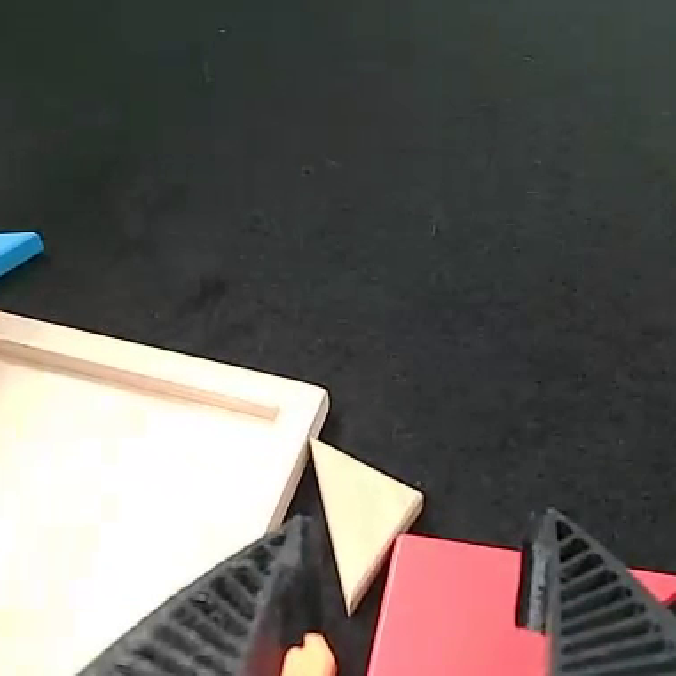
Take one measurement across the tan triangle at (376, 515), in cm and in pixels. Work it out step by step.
Physical span ≈ 2.2 cm
Endpoints: (329, 526), (421, 505)
Apparent span = √((421 − 329)² + (526 − 505)²) = 94 px
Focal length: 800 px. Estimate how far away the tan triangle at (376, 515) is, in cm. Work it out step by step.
Distance from the camera = focal length × physical span / apparent span = 800 × 2.2 / 94 = 18.7 cm
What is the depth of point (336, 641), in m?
0.180
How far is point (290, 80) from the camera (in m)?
0.292
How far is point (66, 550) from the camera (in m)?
0.194
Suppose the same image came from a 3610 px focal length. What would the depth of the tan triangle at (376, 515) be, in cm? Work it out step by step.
Distance from the camera = focal length × physical span / apparent span = 3610 × 2.2 / 94 = 84.5 cm
